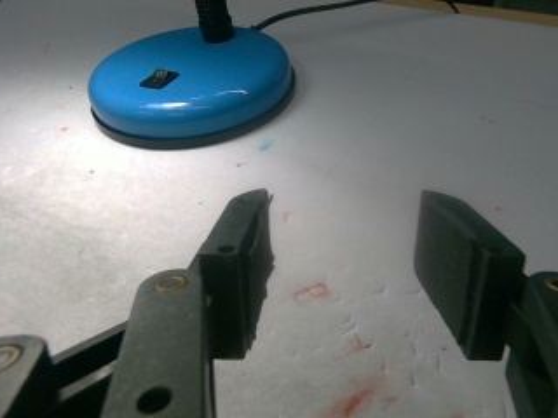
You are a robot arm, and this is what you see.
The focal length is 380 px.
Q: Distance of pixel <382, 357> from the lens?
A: 0.13 m
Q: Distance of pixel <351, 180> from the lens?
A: 0.20 m
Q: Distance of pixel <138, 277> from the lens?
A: 0.17 m
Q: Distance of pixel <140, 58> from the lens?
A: 0.27 m
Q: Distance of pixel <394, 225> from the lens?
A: 0.17 m
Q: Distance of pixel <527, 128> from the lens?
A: 0.22 m
